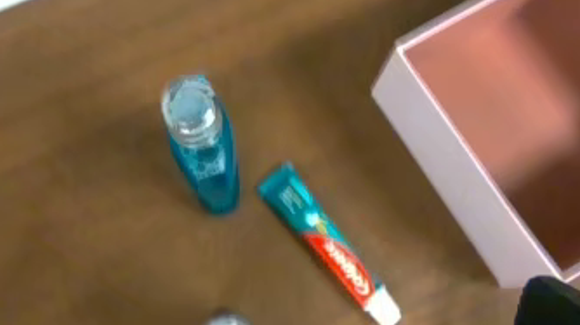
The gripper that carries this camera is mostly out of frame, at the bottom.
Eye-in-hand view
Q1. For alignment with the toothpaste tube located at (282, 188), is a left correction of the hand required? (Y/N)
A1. N

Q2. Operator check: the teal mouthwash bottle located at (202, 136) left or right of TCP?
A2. left

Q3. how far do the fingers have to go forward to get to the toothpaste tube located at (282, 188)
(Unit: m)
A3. ~0.317 m

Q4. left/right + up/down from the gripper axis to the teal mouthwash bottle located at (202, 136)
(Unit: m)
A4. 0.029 m to the left, then 0.079 m down

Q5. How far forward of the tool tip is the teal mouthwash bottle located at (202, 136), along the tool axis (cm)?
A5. ~20.5 cm

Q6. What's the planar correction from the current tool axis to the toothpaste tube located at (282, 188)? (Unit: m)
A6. 0.022 m to the right, then 0.189 m down

